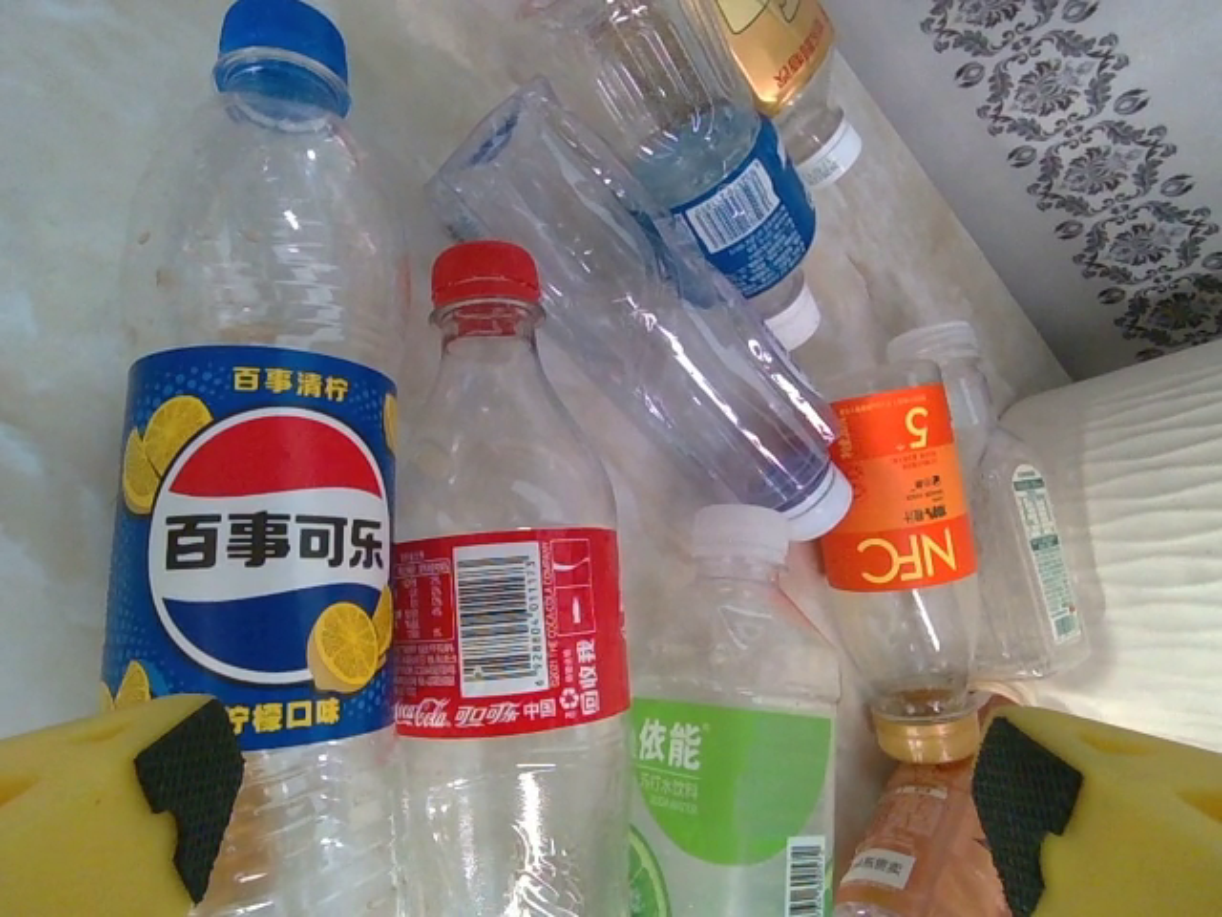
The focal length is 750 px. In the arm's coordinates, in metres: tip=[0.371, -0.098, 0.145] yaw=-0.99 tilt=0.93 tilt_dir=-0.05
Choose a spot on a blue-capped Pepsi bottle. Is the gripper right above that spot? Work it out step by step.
Blue-capped Pepsi bottle: at (249, 600)
Where the gripper would land: (371, 704)
Error right in the picture: about -0.026 m
Error up in the picture: about 0.019 m
Picture right, in the arm's axes = (cos(yaw), sin(yaw)) = (cos(-0.99), sin(-0.99)) = (0.549, -0.836)
Picture up, in the arm's axes = (-sin(yaw), cos(yaw)) = (0.836, 0.549)
Move = error right * picture right + error up * picture up = -0.026 * (0.549, -0.836) + 0.019 * (0.836, 0.549) = (0.002, 0.032) m
Target = tip + move = (0.371, -0.098) + (0.002, 0.032) = (0.373, -0.066) m
Length of the move = sqrt(0.002^2 + 0.032^2) = 0.032 m
Lined up (within 0.02 m)? 0.032 >= 0.02, so no
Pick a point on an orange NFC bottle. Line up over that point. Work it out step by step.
Orange NFC bottle: at (902, 553)
Where the gripper would land: (371, 704)
Error right in the picture: about 0.204 m
Error up in the picture: about 0.048 m
Picture right, in the arm's axes = (cos(yaw), sin(yaw)) = (cos(-0.99), sin(-0.99)) = (0.549, -0.836)
Picture up, in the arm's axes = (-sin(yaw), cos(yaw)) = (0.836, 0.549)
Move = error right * picture right + error up * picture up = 0.204 * (0.549, -0.836) + 0.048 * (0.836, 0.549) = (0.152, -0.144) m
Target = tip + move = (0.371, -0.098) + (0.152, -0.144) = (0.523, -0.242) m
Length of the move = sqrt(0.152^2 + (-0.144)^2) = 0.209 m
Lined up to begin with (within 0.02 m)? 0.209 >= 0.02, so no
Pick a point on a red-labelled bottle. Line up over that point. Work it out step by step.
Red-labelled bottle: at (510, 667)
Where the gripper would land: (371, 704)
Error right in the picture: about 0.030 m
Error up in the picture: about 0.008 m
Picture right, in the arm's axes = (cos(yaw), sin(yaw)) = (cos(-0.99), sin(-0.99)) = (0.549, -0.836)
Picture up, in the arm's axes = (-sin(yaw), cos(yaw)) = (0.836, 0.549)
Move = error right * picture right + error up * picture up = 0.030 * (0.549, -0.836) + 0.008 * (0.836, 0.549) = (0.023, -0.021) m
Target = tip + move = (0.371, -0.098) + (0.023, -0.021) = (0.394, -0.119) m
Length of the move = sqrt(0.023^2 + (-0.021)^2) = 0.031 m
Lined up to begin with (within 0.02 m)? 0.031 >= 0.02, so no
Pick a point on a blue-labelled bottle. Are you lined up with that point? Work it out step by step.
Blue-labelled bottle: at (655, 81)
Where the gripper would land: (371, 704)
Error right in the picture: about 0.072 m
Error up in the picture: about 0.183 m
Picture right, in the arm's axes = (cos(yaw), sin(yaw)) = (cos(-0.99), sin(-0.99)) = (0.549, -0.836)
Picture up, in the arm's axes = (-sin(yaw), cos(yaw)) = (0.836, 0.549)
Move = error right * picture right + error up * picture up = 0.072 * (0.549, -0.836) + 0.183 * (0.836, 0.549) = (0.193, 0.040) m
Target = tip + move = (0.371, -0.098) + (0.193, 0.040) = (0.564, -0.058) m
Length of the move = sqrt(0.193^2 + 0.040^2) = 0.197 m
Lined up (within 0.02 m)? 0.197 >= 0.02, so no
